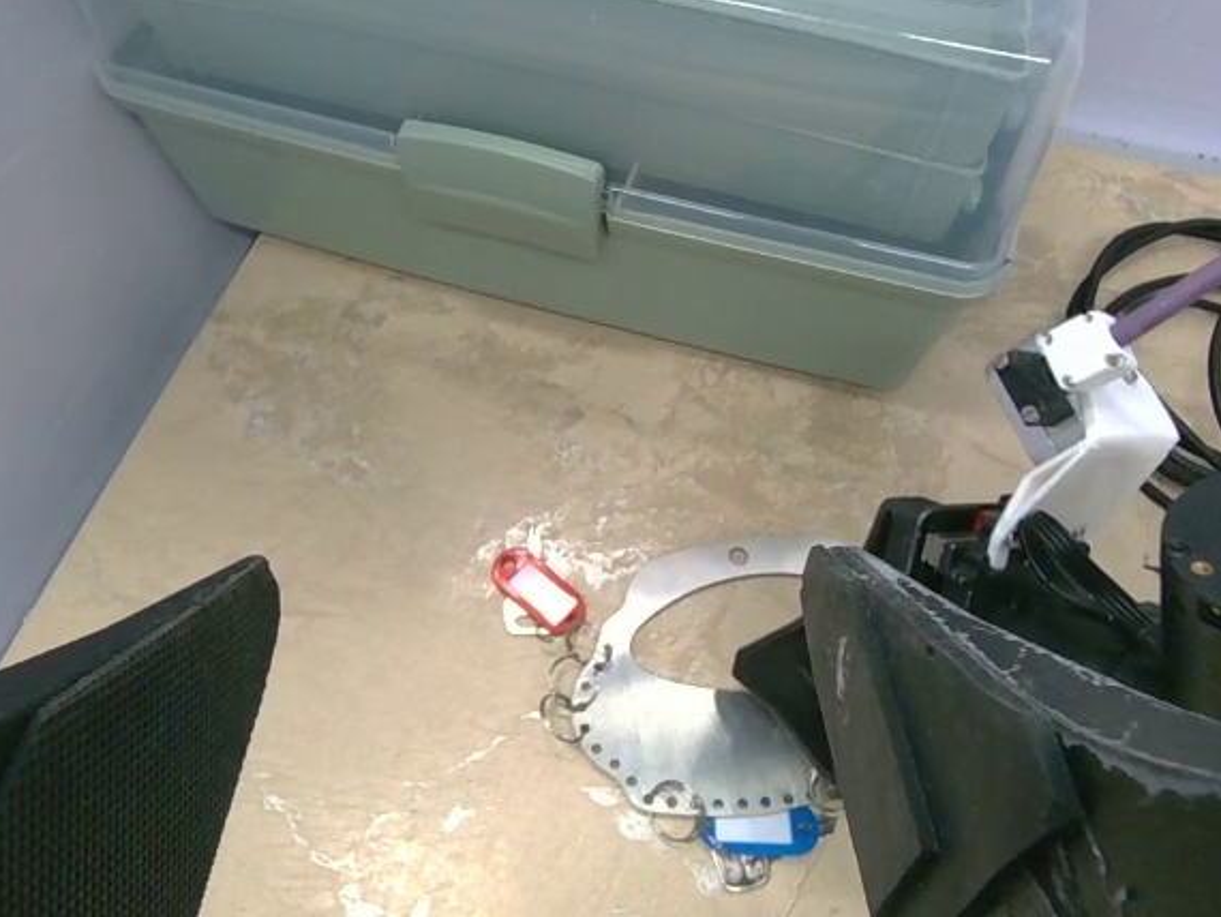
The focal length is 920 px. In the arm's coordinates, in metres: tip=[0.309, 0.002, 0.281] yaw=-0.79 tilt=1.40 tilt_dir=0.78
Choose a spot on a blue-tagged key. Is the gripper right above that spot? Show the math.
Blue-tagged key: at (774, 836)
Going straight down, the gripper lands at: (578, 819)
Gap right in the picture ≈ 0.079 m
Gap up in the picture ≈ -0.007 m
Picture right, in the arm's axes = (cos(yaw), sin(yaw)) = (cos(-0.79), sin(-0.79)) = (0.704, -0.710)
Picture up, in the arm's axes = (-sin(yaw), cos(yaw)) = (0.710, 0.704)
Move = gap right × picture right + gap up × picture up = 0.079 × (0.704, -0.710) + (-0.007) × (0.710, 0.704) = (0.051, -0.061) m
New position = tip + move = (0.309, 0.002) + (0.051, -0.061) = (0.360, -0.059) m
Distance to move = √(0.051² + (-0.061)²) = 0.080 m
Lined up (within 0.02 m)? 0.080 ≥ 0.02, so no
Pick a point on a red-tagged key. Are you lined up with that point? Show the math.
Red-tagged key: at (530, 583)
Going straight down, the gripper lands at: (578, 819)
Gap right in the picture ≈ -0.023 m
Gap up in the picture ≈ 0.100 m
Picture right, in the arm's axes = (cos(yaw), sin(yaw)) = (cos(-0.79), sin(-0.79)) = (0.704, -0.710)
Picture up, in the arm's axes = (-sin(yaw), cos(yaw)) = (0.710, 0.704)
Move = gap right × picture right + gap up × picture up = -0.023 × (0.704, -0.710) + 0.100 × (0.710, 0.704) = (0.055, 0.087) m
New position = tip + move = (0.309, 0.002) + (0.055, 0.087) = (0.364, 0.089) m
Distance to move = √(0.055² + 0.087²) = 0.103 m
Lined up (within 0.02 m)? 0.103 ≥ 0.02, so no
